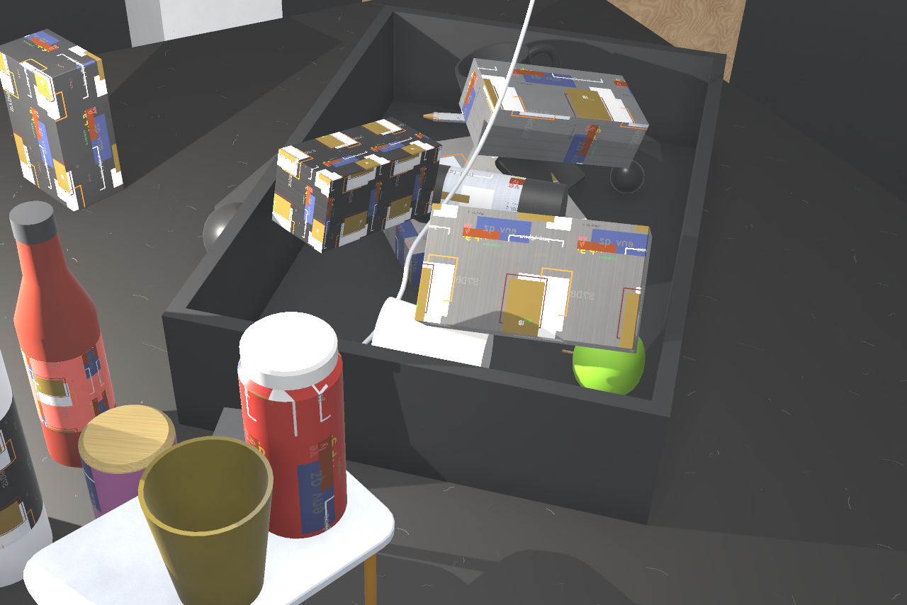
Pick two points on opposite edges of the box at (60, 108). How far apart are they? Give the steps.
Physical size ≈ 18.5 cm
Opposite edges: (42, 30), (83, 207)
Apparent size = √((83 − 42)² + (207 − 30)²) = 182 px
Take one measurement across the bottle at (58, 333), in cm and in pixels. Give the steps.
Physical size ≈ 5.9 cm
Opposite edges: (19, 343), (99, 323)
Apparent size = √((99 − 19)² + (343 − 323)²) = 82 px
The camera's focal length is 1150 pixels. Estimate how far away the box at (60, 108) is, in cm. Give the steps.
Depth = focal length × physical size / apparent size = 1150 × 18.5 / 182 = 116.9 cm
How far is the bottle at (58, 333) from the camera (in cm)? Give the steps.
Depth = focal length × physical size / apparent size = 1150 × 5.9 / 82 = 82.7 cm
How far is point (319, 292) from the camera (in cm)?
112.4
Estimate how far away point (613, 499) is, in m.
0.91
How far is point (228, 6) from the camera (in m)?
2.44
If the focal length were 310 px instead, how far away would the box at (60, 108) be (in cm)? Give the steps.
Depth = focal length × physical size / apparent size = 310 × 18.5 / 182 = 31.5 cm
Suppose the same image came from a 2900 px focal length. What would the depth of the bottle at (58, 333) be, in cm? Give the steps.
Depth = focal length × physical size / apparent size = 2900 × 5.9 / 82 = 208.7 cm
